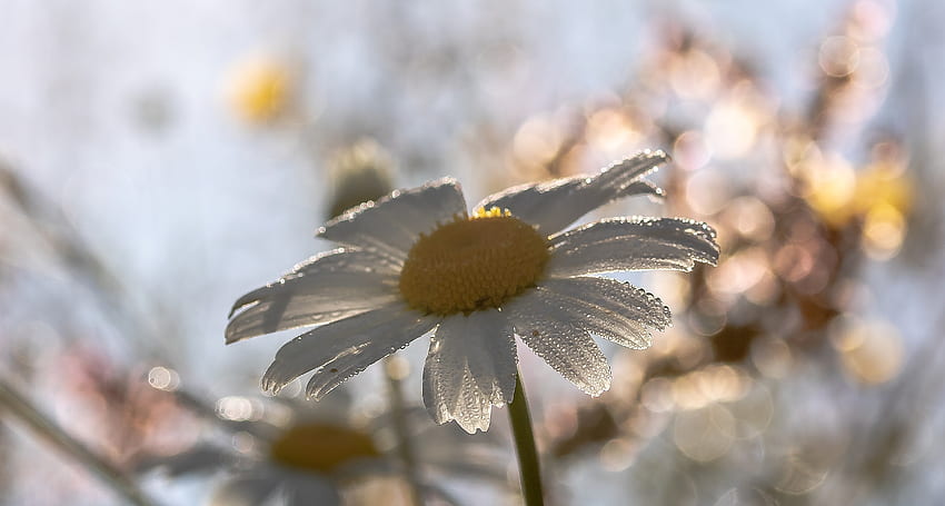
| the white petal at pixel x=577, y=192 camera depth | 0.12 meters |
| the yellow blurred blossom at pixel x=259, y=89 distance from lens | 0.31 meters |
| distance camera to the pollen disc at pixel x=473, y=264 | 0.12 meters |
| shallower of point x=742, y=291 and point x=155, y=416 | Point x=742, y=291 |
